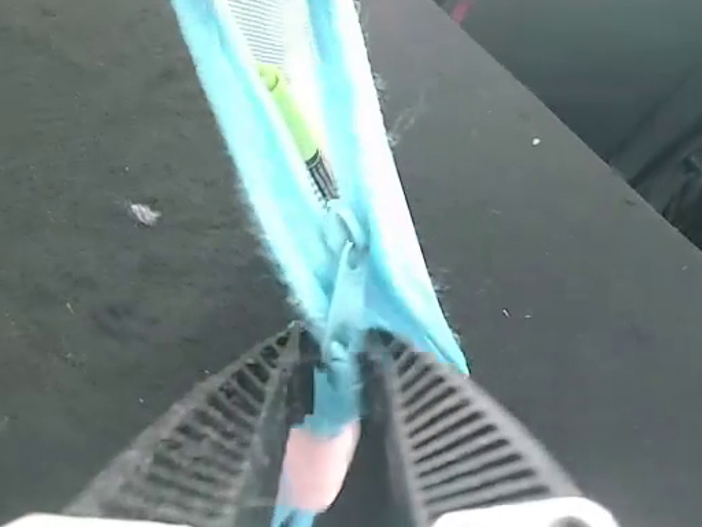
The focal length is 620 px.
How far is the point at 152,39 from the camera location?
362 mm

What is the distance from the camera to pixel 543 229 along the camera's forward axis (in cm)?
37.7

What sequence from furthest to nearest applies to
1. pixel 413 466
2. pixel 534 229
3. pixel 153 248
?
1. pixel 534 229
2. pixel 153 248
3. pixel 413 466

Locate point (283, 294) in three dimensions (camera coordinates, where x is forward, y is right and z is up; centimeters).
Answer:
(28.6, -3.1, -1.4)

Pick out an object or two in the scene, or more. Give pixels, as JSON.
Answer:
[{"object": "small pink tag", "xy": [318, 463]}, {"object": "teal pull strap", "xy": [333, 326]}]

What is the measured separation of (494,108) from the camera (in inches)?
17.39

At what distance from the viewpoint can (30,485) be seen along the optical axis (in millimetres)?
209

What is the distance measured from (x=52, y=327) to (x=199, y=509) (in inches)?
7.29

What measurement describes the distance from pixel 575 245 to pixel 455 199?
81 millimetres

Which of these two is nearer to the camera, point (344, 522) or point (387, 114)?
point (344, 522)

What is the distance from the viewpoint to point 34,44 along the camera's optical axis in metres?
0.329

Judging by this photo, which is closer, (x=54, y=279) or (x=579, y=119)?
(x=54, y=279)

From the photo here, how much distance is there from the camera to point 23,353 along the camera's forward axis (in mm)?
233

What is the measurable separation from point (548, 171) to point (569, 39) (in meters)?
0.385

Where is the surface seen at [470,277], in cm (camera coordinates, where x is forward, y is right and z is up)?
(33.2, 6.4, -0.7)

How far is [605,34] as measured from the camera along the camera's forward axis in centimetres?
69.2

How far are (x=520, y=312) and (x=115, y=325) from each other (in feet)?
0.654

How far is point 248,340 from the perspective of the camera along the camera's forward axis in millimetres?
266
